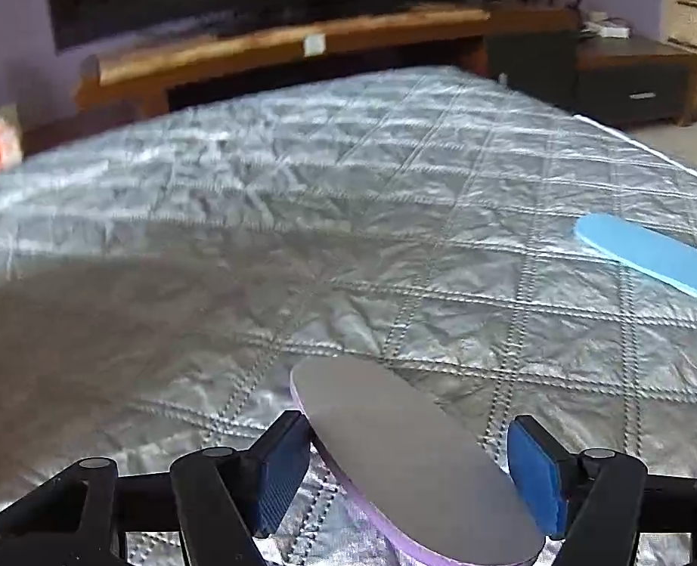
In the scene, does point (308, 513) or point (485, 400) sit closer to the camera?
point (308, 513)

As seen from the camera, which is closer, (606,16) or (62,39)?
(62,39)

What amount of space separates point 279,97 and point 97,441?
0.450 meters

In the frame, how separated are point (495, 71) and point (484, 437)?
1.148 metres

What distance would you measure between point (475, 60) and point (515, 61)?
9.4 cm

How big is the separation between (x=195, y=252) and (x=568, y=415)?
8.52 inches

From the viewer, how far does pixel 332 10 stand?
3.673 feet

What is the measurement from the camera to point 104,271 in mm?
306

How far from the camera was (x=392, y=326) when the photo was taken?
240 mm

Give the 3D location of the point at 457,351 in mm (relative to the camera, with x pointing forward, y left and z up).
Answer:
(221, -43, -27)

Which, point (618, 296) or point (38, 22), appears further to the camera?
point (38, 22)

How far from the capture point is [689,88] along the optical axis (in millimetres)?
1450

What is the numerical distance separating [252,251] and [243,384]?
0.104 m

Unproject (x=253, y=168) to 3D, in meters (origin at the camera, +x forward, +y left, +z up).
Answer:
(0.407, 0.070, 0.083)

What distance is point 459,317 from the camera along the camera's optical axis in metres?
0.239

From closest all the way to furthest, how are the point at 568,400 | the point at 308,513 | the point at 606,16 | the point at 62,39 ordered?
1. the point at 308,513
2. the point at 568,400
3. the point at 62,39
4. the point at 606,16

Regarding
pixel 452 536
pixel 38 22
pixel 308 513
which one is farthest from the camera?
pixel 38 22

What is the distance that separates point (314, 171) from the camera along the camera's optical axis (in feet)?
1.284

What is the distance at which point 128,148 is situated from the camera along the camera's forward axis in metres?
0.482

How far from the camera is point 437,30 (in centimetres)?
106.6

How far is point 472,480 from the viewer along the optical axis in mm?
124

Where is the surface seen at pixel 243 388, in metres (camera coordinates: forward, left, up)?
(0.217, 0.042, -0.041)

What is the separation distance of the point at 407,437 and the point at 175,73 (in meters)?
0.928
